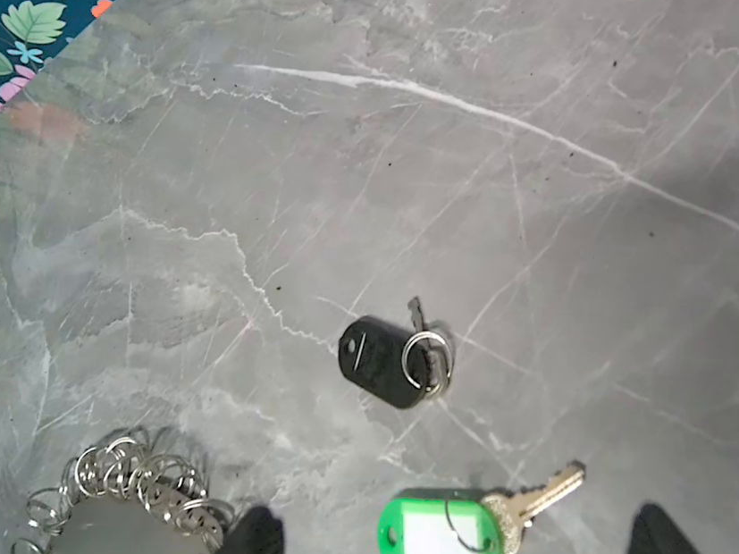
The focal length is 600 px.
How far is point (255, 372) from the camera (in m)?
0.27
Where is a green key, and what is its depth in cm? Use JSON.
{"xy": [440, 541], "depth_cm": 18.7}
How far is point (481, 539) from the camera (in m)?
0.18
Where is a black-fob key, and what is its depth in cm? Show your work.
Location: (369, 348)
Edge pixels: (369, 393), (404, 329)
Apparent size = sqrt((404 - 369)^2 + (393 - 329)^2) = 73 px
Actual size ≈ 2.6 cm
Distance = focal length * actual size / apparent size = 600 * 2.6 / 73 = 21.4 cm
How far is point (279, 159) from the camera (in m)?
0.31
